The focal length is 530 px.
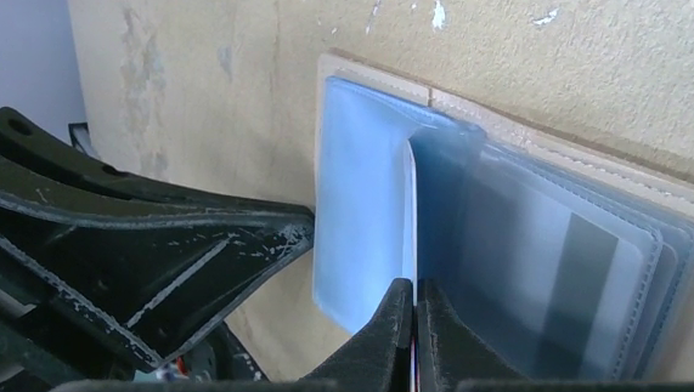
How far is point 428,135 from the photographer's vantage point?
0.159m

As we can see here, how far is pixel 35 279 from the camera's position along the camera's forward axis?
18.5 centimetres

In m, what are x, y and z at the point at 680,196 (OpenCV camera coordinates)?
(0.068, 0.000, 0.100)

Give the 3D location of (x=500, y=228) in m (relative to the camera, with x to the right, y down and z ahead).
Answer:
(0.042, 0.009, 0.141)

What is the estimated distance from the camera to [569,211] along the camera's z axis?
4.79 inches

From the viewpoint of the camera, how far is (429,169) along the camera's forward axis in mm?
160

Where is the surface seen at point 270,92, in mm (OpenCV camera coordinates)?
(-33, -45, 243)

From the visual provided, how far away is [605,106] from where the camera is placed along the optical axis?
0.372 ft

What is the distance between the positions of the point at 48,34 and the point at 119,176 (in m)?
0.437

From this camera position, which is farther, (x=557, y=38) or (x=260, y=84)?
(x=260, y=84)

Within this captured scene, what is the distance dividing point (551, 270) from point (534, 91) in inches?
1.78

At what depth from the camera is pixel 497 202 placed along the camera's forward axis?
0.460ft

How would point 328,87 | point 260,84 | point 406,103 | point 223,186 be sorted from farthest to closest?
1. point 223,186
2. point 260,84
3. point 328,87
4. point 406,103

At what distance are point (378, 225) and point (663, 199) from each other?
101mm

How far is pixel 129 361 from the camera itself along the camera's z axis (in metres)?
0.206

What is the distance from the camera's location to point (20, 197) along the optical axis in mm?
178

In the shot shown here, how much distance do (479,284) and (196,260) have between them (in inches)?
4.44

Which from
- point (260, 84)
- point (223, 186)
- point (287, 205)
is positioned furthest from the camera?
point (223, 186)

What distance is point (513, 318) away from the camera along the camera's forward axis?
141 millimetres

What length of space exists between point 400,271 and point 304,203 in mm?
73

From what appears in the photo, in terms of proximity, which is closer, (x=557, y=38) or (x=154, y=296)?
(x=557, y=38)

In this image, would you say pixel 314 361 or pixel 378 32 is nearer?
pixel 378 32

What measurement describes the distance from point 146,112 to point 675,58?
1.211ft
